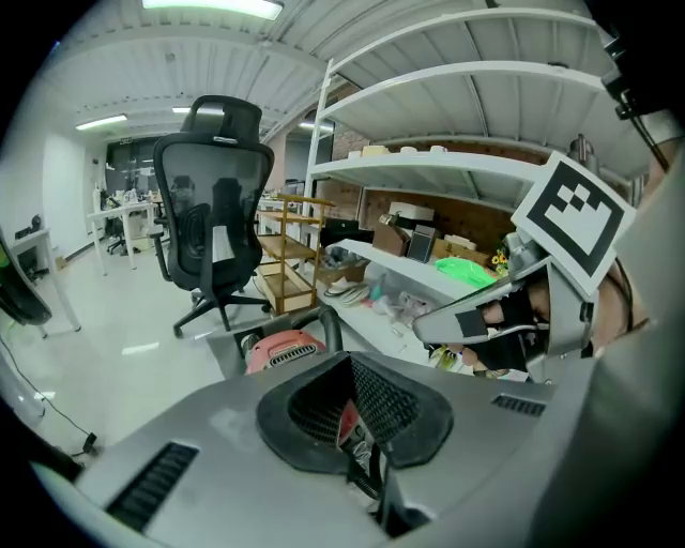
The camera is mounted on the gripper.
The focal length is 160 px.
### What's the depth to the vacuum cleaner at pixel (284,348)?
approximately 13.3 inches

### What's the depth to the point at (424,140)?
approximately 34.9 inches

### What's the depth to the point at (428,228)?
approximately 33.0 inches

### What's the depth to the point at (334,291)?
approximately 40.7 inches

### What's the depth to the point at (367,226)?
approximately 58.6 inches

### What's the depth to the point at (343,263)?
approximately 43.1 inches

